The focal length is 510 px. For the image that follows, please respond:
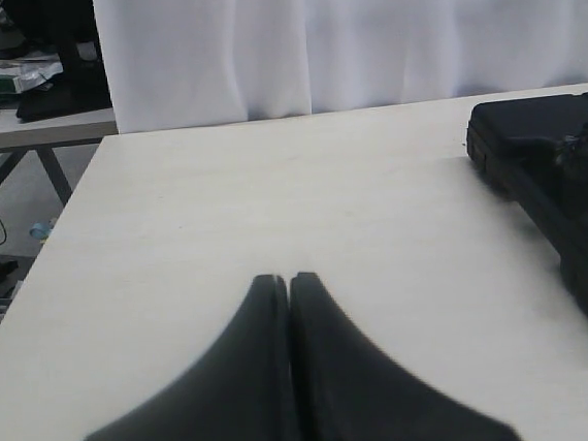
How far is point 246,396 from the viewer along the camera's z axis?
0.068 meters

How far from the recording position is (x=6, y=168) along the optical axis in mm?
1108

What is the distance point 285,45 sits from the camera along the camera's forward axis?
626mm

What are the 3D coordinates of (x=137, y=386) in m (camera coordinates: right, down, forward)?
(-0.101, 0.107, 0.334)

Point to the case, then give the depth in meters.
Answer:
[550, 170], 0.439 meters

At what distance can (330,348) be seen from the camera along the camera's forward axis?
0.082 meters

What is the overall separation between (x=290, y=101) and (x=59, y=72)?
1.332 feet

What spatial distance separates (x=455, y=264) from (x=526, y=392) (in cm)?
11.8

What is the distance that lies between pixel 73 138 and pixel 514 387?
2.049 ft

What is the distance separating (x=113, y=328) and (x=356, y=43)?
453 millimetres

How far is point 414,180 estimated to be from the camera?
512 mm

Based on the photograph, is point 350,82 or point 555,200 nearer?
point 555,200

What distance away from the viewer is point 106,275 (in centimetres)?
43.1

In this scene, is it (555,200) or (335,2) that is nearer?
(555,200)

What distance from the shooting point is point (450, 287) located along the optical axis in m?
0.386

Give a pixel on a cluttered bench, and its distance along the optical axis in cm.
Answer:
(19, 88), 73.5 cm

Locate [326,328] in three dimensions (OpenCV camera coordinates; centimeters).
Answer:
(0.6, 1.9, 8.9)

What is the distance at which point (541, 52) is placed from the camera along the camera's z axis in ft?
2.179

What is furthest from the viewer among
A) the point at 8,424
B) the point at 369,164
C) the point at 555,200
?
the point at 369,164
